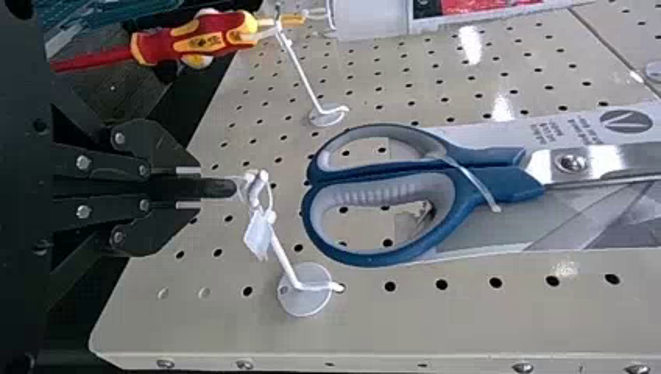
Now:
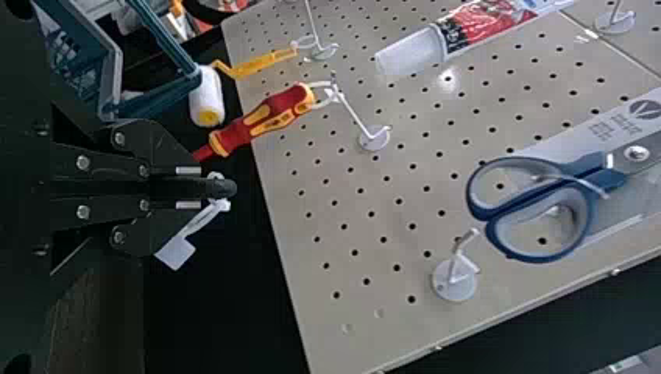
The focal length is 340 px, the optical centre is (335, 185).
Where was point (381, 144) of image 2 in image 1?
[328, 121]
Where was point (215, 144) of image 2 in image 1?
[132, 43]
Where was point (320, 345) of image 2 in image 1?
[126, 301]
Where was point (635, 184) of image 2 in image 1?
[548, 205]
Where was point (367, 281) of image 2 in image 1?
[218, 252]
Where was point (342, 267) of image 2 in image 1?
[207, 228]
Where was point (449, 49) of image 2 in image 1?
[416, 14]
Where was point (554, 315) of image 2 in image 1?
out of view
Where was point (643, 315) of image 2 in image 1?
out of view
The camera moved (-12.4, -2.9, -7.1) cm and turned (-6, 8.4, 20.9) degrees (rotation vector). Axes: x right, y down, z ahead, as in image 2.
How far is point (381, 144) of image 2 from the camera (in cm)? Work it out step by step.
Same point in image 1: (328, 121)
Lens distortion: small
Corrected for the turn = (328, 121) rotated by (6, -8.4, -20.9) degrees = (248, 99)
Parallax in x = 248 - 381 = -133 px
Pixels from centre = 248 - 335 = -87 px
Depth = (focal length × move right - pixels from centre × move ahead) / parallax = (340 × (-12.4) - (-87) × (-7.1)) / (-133) = (-4216 - 617.7) / (-133) = -4833.7 / (-133) = 36.3 cm
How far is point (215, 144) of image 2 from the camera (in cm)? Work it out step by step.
Same point in image 1: (132, 43)
Lens distortion: small
Corrected for the turn = (132, 43) rotated by (6, -8.4, -20.9) degrees = (-6, 87)
Parallax in x = -6 - 215 = -221 px
Pixels from centre = -6 - 335 = -341 px
Depth = (focal length × move right - pixels from centre × move ahead) / parallax = (340 × (-12.4) - (-341) × (-7.1)) / (-221) = (-4216 - 2421.1) / (-221) = -6637.1 / (-221) = 30.0 cm
